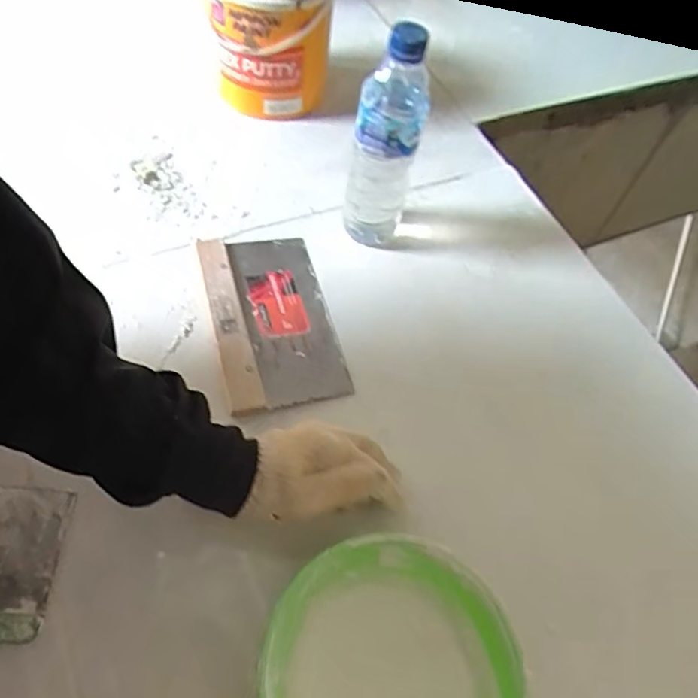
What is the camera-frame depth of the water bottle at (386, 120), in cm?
55.9
